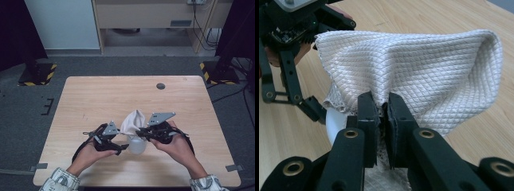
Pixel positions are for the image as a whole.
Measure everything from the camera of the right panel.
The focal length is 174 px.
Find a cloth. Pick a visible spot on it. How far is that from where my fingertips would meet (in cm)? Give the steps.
Where the fingertips would meet: pixel (376, 108), depth ≈ 11.2 cm
Cloth: pixel (418, 67), depth ≈ 10.6 cm
Ahead = object depth − fingertip depth = 10.6 − 11.2 = -0.6 cm
Right of the fingertips ≈ 2.5 cm
Down from the fingertips ≈ -2.6 cm
Distance = √(ahead² + right² + down²) = √((-0.6)² + 2.5² + (-2.6)²) = 3.7 cm
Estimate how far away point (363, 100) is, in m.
0.095
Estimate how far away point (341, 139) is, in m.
0.067
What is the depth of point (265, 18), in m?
0.146
